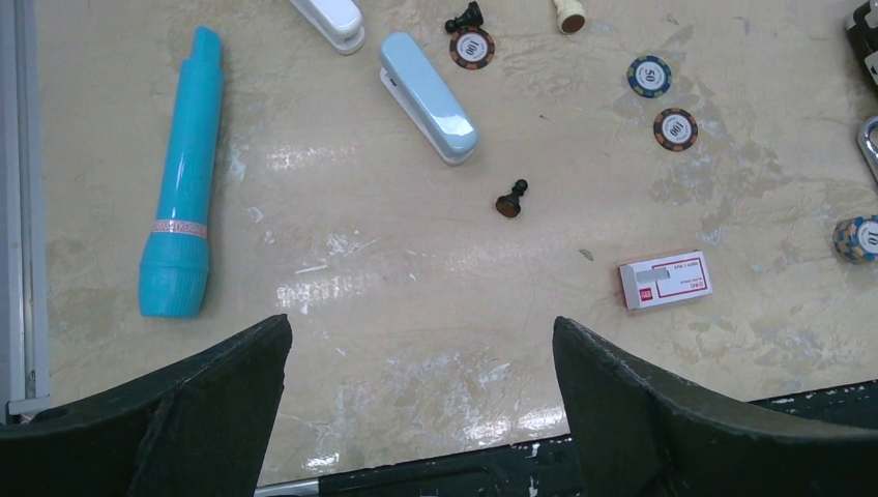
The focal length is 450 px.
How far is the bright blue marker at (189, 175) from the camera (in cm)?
35.8
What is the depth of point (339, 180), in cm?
37.0
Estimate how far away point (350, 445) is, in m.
0.34
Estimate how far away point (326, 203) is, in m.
0.37
